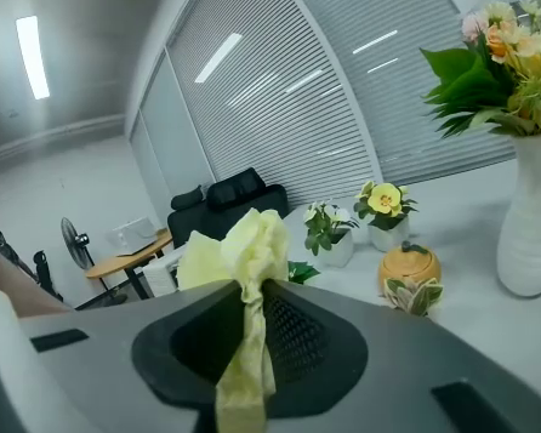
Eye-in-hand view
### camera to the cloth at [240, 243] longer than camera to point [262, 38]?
no

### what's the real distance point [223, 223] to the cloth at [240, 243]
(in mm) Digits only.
969

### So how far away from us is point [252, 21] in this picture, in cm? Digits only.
64.5

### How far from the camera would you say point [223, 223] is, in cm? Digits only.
104.8

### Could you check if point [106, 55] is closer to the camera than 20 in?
no

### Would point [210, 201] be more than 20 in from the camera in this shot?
yes

